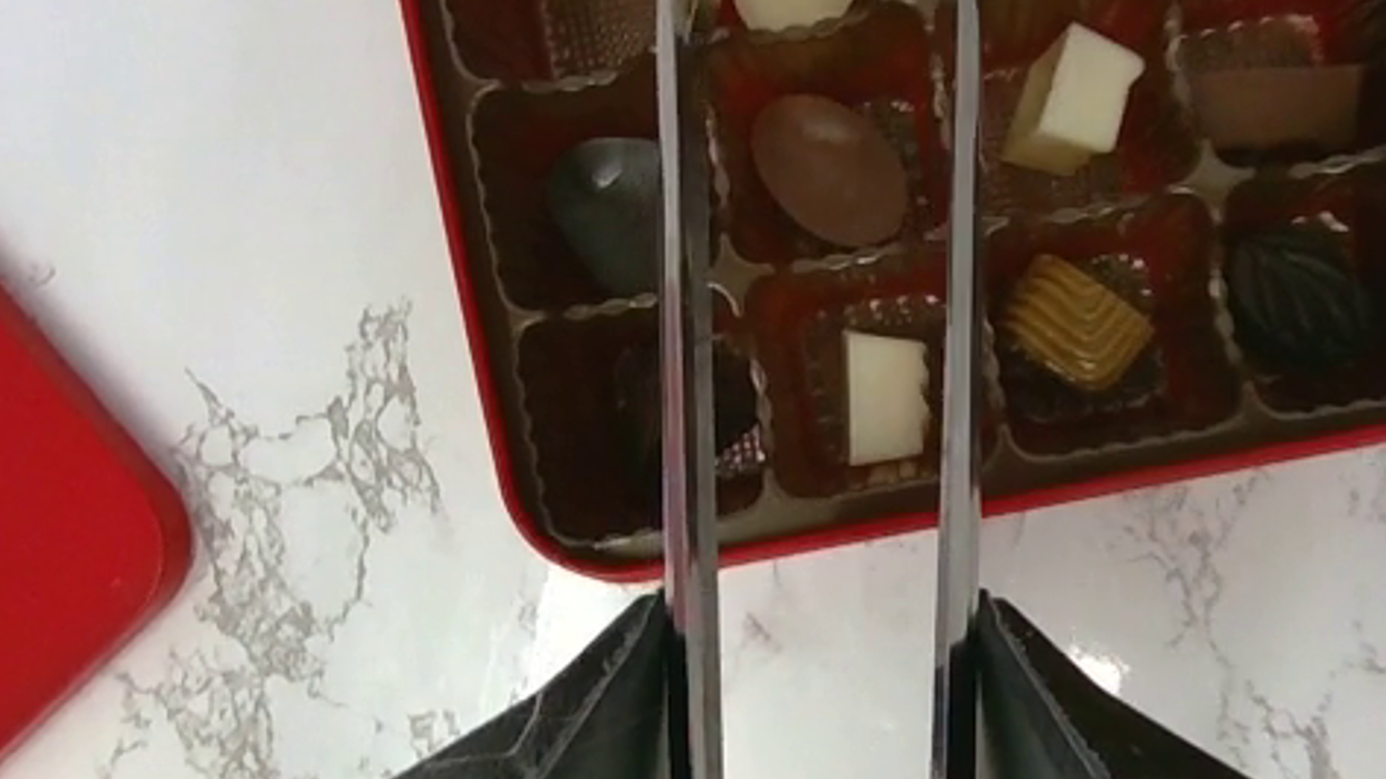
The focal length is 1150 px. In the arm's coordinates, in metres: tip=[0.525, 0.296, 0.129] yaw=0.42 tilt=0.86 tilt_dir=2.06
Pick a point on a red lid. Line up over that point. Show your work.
Red lid: pixel (42, 525)
Where the gripper would land: (864, 556)
Offset right in the picture ≈ -0.196 m
Offset up in the picture ≈ 0.008 m
Picture right, in the arm's axes = (cos(yaw), sin(yaw)) = (cos(0.42), sin(0.42)) = (0.913, 0.408)
Picture up, in the arm's axes = (-sin(yaw), cos(yaw)) = (-0.408, 0.913)
Move = offset right * picture right + offset up * picture up = -0.196 * (0.913, 0.408) + 0.008 * (-0.408, 0.913) = (-0.182, -0.073) m
New position = tip + move = (0.525, 0.296) + (-0.182, -0.073) = (0.343, 0.223) m
Length of the move = sqrt((-0.182)^2 + (-0.073)^2) = 0.196 m
Lined up before moving (within 0.02 m)? 0.196 >= 0.02, so no
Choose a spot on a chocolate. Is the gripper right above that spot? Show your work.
Chocolate: pixel (830, 171)
Where the gripper would land: (864, 556)
Offset right in the picture ≈ -0.005 m
Offset up in the picture ≈ 0.079 m
Picture right, in the arm's axes = (cos(yaw), sin(yaw)) = (cos(0.42), sin(0.42)) = (0.913, 0.408)
Picture up, in the arm's axes = (-sin(yaw), cos(yaw)) = (-0.408, 0.913)
Move = offset right * picture right + offset up * picture up = -0.005 * (0.913, 0.408) + 0.079 * (-0.408, 0.913) = (-0.037, 0.070) m
New position = tip + move = (0.525, 0.296) + (-0.037, 0.070) = (0.488, 0.366) m
Length of the move = sqrt((-0.037)^2 + 0.070^2) = 0.079 m
Lined up (within 0.02 m)? 0.079 >= 0.02, so no
